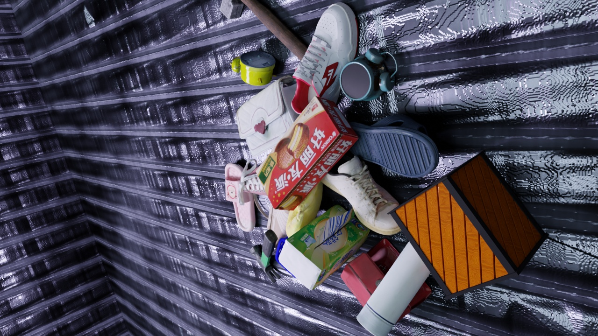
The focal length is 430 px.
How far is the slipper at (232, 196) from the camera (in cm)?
127.1
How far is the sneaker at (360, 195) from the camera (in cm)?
88.0
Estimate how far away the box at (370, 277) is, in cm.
93.6
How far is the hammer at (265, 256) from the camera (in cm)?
117.7
